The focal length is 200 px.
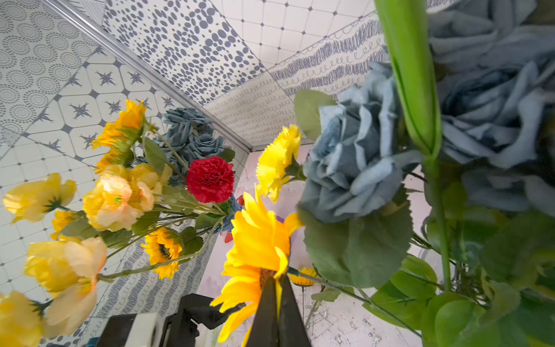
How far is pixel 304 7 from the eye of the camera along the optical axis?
0.361 m

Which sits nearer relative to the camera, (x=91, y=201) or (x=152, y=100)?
(x=91, y=201)

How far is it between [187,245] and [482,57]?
1.484 ft

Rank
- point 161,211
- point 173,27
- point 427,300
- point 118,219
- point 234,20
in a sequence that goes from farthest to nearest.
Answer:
point 173,27 > point 234,20 > point 161,211 > point 118,219 > point 427,300

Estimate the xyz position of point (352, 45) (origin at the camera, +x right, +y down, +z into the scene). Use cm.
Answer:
(14.3, -22.9, 39.1)

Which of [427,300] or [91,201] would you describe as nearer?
[427,300]

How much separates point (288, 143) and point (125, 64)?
729 mm

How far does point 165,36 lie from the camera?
1.722 feet

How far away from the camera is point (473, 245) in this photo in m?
0.151

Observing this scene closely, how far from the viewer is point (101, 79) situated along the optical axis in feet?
1.944

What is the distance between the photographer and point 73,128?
54.9 centimetres

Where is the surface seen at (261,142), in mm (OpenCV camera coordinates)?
(-69, -124, 875)

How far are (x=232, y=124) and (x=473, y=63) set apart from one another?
0.782 m

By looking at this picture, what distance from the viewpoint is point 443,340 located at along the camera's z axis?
0.157m

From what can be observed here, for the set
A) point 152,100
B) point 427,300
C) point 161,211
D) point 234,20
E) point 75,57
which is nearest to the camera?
point 427,300

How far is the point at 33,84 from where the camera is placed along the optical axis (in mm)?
497

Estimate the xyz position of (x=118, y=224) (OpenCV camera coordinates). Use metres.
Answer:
(-0.190, 0.056, 0.240)

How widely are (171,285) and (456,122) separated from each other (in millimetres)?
880

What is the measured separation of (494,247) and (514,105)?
0.067 m

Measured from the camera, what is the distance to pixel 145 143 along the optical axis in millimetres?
301

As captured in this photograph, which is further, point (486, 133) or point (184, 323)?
point (184, 323)

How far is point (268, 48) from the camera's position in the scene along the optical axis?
1.500 feet

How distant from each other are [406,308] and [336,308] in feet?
0.910
